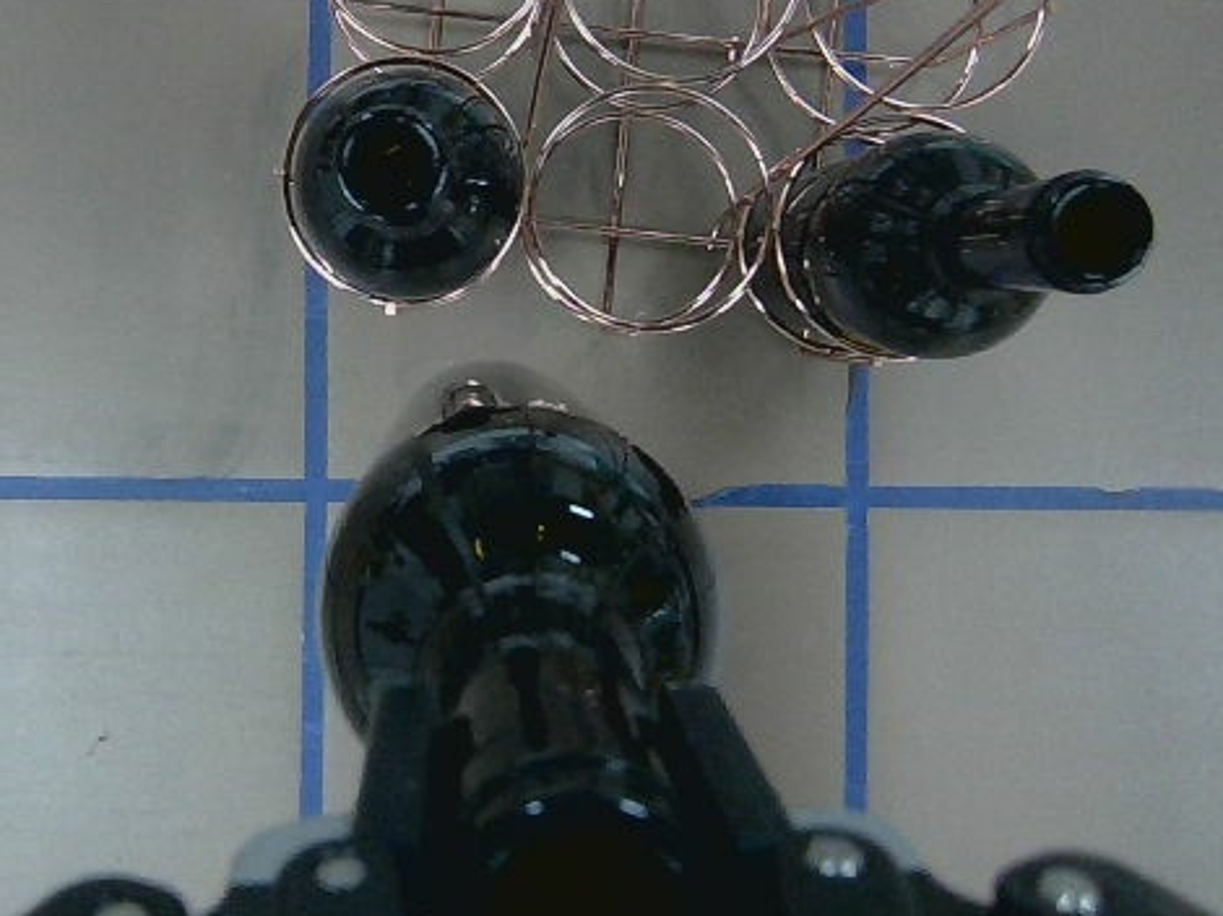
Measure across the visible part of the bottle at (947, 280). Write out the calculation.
Actual size ≈ 6.8 cm
Opposite edges: (930, 358), (980, 140)
Size in pixels = √((980 - 930)² + (358 - 140)²) = 224 px
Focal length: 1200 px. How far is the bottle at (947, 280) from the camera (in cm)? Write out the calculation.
Depth = focal length × actual size / size in pixels = 1200 × 6.8 / 224 = 36.4 cm
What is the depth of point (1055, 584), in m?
0.527
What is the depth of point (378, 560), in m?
0.216
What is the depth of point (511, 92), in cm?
53.1
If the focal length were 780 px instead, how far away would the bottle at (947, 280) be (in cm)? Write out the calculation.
Depth = focal length × actual size / size in pixels = 780 × 6.8 / 224 = 23.7 cm
